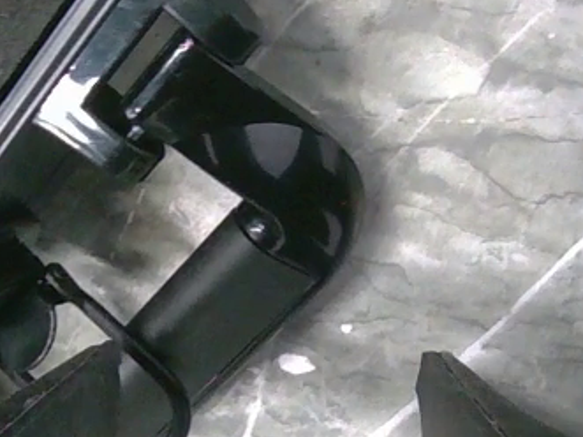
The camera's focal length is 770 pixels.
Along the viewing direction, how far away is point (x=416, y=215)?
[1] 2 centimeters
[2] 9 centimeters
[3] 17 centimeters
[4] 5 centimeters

[3] 17 centimeters

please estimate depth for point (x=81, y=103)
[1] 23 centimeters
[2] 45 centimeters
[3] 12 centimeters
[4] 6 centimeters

[3] 12 centimeters

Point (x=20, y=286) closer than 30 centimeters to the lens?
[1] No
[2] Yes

[2] Yes

